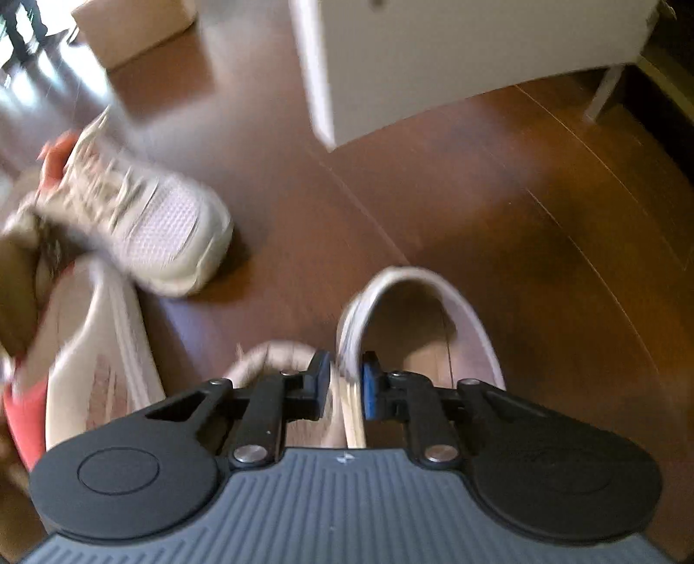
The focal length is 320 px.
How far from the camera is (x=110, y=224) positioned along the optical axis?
0.193 m

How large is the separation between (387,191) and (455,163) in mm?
73

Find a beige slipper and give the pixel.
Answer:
(269,361)

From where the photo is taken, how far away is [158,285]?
0.712 ft

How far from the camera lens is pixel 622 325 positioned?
0.211 meters

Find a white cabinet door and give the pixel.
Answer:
[455, 57]

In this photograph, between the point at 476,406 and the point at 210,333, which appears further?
the point at 210,333

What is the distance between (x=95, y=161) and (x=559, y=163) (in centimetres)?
43.1

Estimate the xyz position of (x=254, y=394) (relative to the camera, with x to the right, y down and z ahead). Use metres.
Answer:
(-0.027, 0.031, 0.087)

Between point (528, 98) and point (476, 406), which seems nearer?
point (476, 406)

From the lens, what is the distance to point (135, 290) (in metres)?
0.239

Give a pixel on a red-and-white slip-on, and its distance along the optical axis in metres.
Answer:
[86,361], 0.149 metres

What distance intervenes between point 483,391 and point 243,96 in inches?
15.10

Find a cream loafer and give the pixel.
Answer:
[437,317]

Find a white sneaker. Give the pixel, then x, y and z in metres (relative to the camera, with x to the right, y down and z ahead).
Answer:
(148,221), at (-0.146, -0.046, 0.200)

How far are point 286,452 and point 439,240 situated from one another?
8.39 inches

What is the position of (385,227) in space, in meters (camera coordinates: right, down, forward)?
(0.028, -0.045, 0.250)

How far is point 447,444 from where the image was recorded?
0.207 feet

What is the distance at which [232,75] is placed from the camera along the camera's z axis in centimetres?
34.5

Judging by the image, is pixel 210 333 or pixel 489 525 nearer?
pixel 489 525

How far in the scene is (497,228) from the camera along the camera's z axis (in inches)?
9.73

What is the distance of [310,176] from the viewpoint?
0.271 metres
